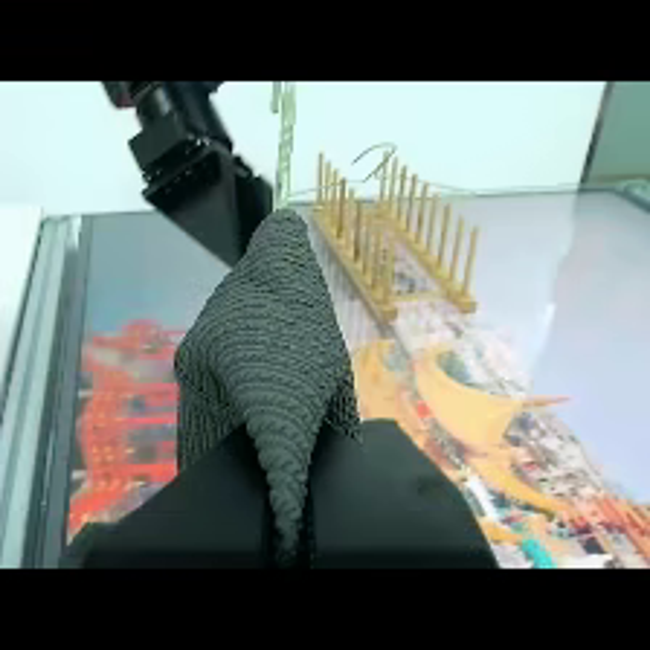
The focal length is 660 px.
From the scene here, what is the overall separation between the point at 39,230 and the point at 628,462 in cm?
90.9

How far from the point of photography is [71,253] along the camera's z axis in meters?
1.02

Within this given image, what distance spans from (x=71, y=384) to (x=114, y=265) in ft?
1.04

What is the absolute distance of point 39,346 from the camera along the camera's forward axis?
78.8 centimetres

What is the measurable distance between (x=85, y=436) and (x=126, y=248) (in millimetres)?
479

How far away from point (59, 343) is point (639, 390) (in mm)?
668

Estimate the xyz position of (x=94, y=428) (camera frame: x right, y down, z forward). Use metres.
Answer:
(-0.183, 0.066, 0.651)

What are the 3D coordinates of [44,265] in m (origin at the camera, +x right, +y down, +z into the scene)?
(-0.349, -0.140, 0.981)

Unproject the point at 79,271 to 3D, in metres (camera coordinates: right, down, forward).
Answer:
(-0.294, -0.130, 0.967)

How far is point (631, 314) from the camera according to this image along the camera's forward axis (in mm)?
905

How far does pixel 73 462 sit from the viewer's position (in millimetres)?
609

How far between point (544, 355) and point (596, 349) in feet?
0.24

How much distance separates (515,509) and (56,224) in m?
0.88

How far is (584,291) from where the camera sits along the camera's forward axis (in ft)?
3.16

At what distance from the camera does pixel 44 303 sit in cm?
88.3

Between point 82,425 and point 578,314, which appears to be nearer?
point 82,425

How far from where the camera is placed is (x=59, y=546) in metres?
0.52

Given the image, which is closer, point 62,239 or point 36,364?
point 36,364

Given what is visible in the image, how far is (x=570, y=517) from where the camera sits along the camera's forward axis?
1.848 feet

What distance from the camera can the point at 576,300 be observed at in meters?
0.94
